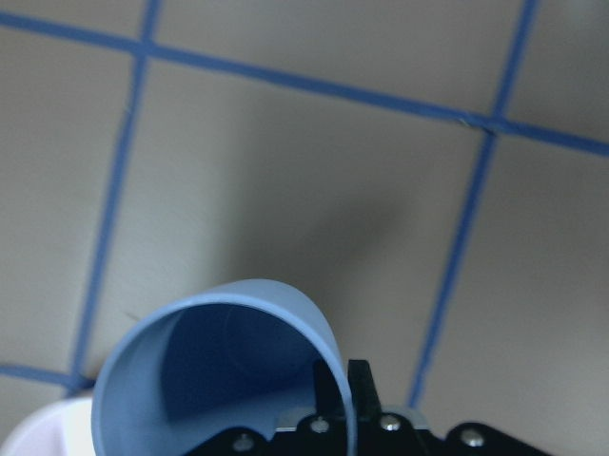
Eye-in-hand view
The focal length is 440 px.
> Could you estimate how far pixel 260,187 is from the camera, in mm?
302 mm
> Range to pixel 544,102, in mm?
302 mm
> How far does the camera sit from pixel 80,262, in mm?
302 mm
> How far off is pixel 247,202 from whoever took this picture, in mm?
303 mm
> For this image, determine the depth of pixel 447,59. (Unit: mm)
297 mm
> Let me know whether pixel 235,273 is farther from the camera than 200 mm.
yes
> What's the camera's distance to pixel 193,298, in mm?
143 mm
